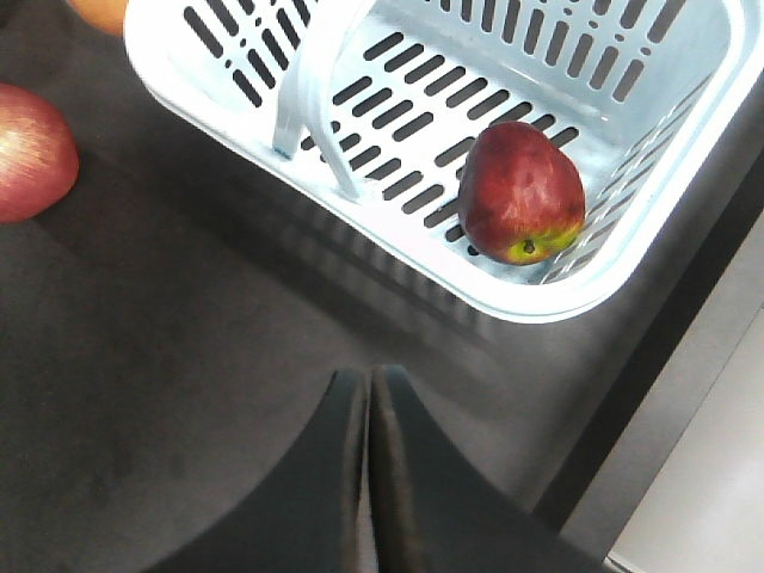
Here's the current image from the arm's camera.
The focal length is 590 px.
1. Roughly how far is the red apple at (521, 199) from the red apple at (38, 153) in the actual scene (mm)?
316 millimeters
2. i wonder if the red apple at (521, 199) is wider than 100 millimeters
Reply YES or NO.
NO
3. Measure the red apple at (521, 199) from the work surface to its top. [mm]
77 millimeters
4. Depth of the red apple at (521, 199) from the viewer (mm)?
320 millimeters
